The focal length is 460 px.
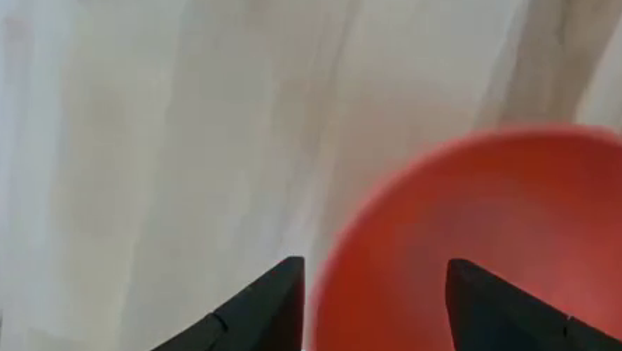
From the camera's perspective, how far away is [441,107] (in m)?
0.203

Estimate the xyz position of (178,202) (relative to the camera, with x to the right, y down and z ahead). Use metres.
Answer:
(-0.062, 0.013, 0.218)

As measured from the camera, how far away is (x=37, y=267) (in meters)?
0.228

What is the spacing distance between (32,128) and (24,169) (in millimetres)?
20

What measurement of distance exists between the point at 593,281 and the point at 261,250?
149mm

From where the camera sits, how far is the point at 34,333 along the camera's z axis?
236 millimetres

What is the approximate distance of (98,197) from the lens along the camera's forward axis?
219mm

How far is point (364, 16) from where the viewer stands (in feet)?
0.642

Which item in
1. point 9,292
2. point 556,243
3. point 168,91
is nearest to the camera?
point 556,243

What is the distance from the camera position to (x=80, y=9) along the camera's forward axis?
0.656ft

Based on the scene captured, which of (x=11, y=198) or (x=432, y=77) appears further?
(x=11, y=198)

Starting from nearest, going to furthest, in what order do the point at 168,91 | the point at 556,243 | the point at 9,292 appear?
the point at 556,243, the point at 168,91, the point at 9,292

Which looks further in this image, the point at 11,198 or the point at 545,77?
the point at 11,198

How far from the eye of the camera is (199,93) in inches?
8.11

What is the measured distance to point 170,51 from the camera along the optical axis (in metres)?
0.202

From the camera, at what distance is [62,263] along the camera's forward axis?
0.744 feet

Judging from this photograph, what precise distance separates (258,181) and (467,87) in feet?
0.340

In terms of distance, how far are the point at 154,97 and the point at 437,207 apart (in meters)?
0.132

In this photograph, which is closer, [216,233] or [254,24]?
[254,24]

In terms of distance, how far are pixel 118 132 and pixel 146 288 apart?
7.7cm

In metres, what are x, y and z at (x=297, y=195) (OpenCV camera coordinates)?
(-0.006, 0.010, 0.215)

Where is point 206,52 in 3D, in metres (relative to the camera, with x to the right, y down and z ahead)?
(-0.044, -0.052, 0.202)

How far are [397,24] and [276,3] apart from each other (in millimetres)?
52
